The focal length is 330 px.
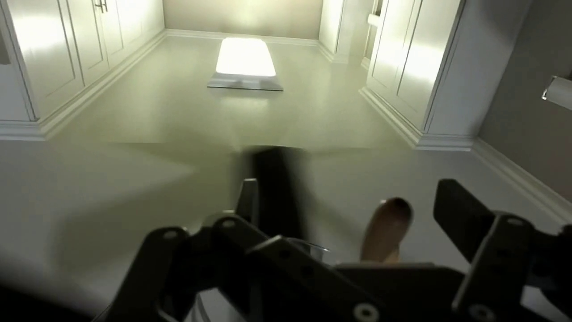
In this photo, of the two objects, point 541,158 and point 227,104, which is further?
point 227,104

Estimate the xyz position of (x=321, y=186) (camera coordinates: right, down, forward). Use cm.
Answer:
(13.9, 9.9, 134.0)

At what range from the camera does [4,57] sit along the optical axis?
1.319m

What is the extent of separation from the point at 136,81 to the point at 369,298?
2553 mm

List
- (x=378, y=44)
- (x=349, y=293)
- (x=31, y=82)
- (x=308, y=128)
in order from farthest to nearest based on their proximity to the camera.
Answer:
1. (x=378, y=44)
2. (x=308, y=128)
3. (x=31, y=82)
4. (x=349, y=293)

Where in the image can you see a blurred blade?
(277, 192)

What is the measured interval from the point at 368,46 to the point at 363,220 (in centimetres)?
277.7

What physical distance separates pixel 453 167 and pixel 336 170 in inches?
23.80

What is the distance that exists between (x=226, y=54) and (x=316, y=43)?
5.422 feet

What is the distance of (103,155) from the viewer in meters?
1.380

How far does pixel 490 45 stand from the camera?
1.582m

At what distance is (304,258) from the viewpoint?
9.0 cm

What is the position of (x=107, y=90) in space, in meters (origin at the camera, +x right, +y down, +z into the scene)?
(-1.146, -0.455, 2.093)

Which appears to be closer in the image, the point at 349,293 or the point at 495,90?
the point at 349,293

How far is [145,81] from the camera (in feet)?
7.635

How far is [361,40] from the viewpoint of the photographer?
11.458 feet

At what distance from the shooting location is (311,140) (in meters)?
1.738

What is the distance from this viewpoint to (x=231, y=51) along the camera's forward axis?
298.7 centimetres
